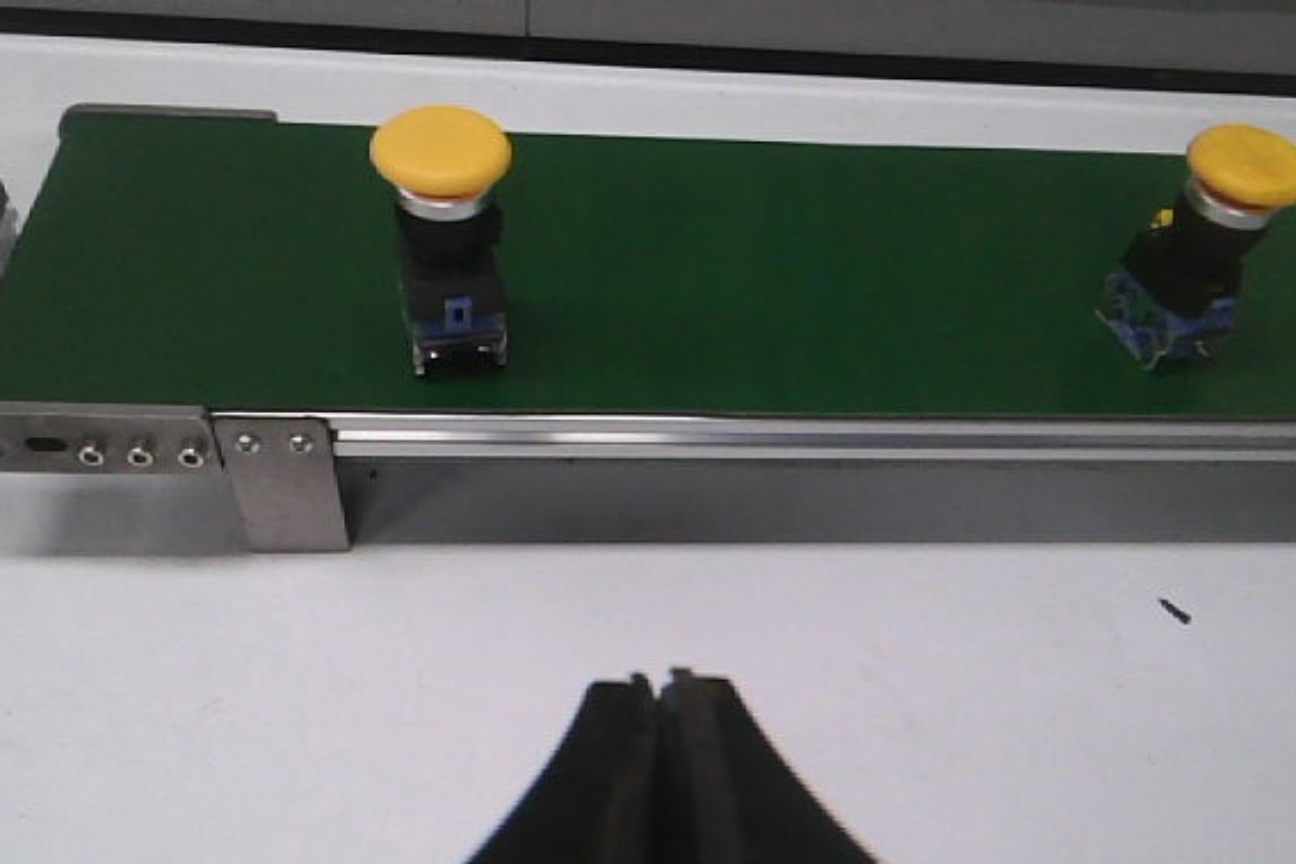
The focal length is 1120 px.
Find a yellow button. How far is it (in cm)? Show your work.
Position in the image: (434, 149)
Edges: (370, 151), (509, 151)
Size in pixels = 509 − 370 = 139 px
True size ≈ 3.9 cm
Distance from the camera = focal length × true size ÷ size in pixels = 1120 × 3.9 ÷ 139 = 31.4 cm
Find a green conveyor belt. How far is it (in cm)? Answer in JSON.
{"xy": [206, 263], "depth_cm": 38.0}
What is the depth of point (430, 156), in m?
0.32
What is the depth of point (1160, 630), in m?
0.41
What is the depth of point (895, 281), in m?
0.41
